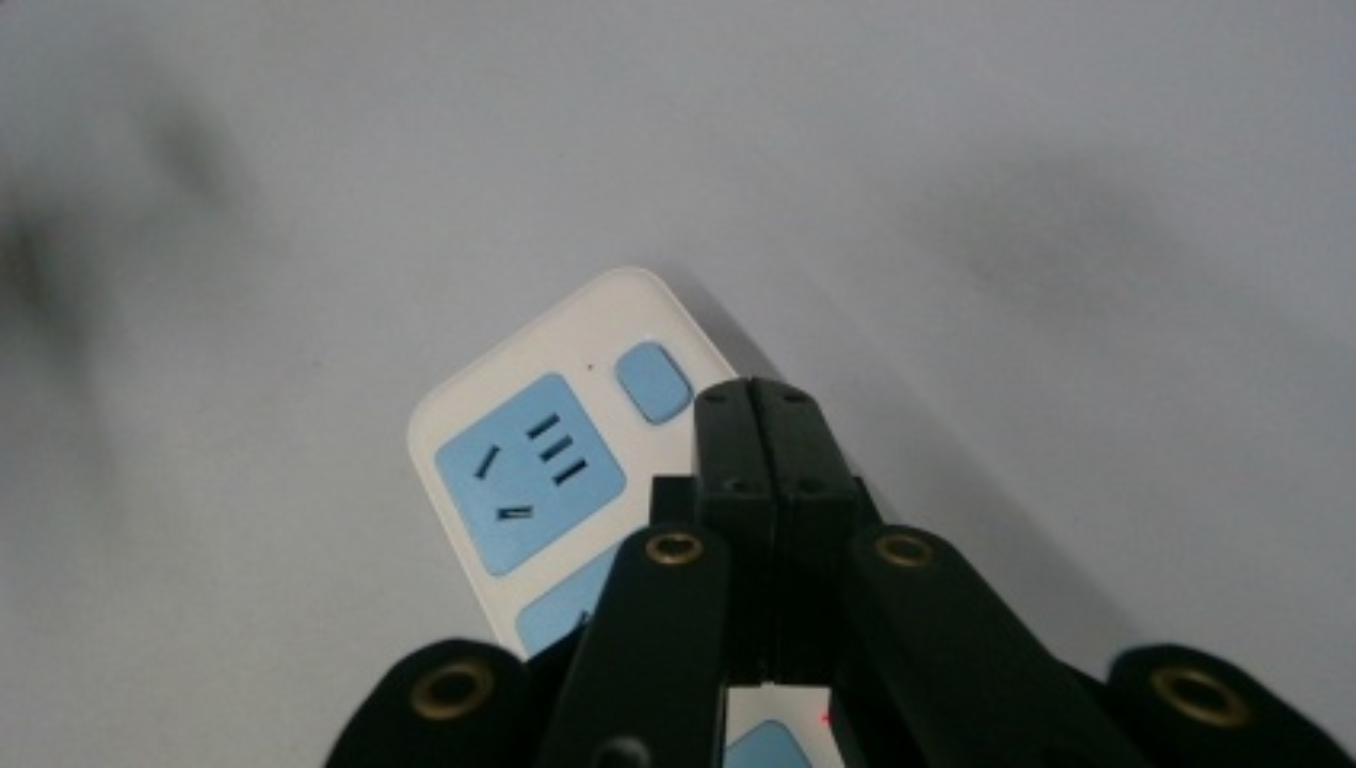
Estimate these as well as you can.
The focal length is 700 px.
I'm wondering whether the blue button at <650, 379> is less wide than 2.8 cm.
a. No
b. Yes
b
Need depth of the blue button at <650, 379> from the camera.
a. 114.1 cm
b. 58.1 cm
c. 15.0 cm
d. 29.5 cm
c
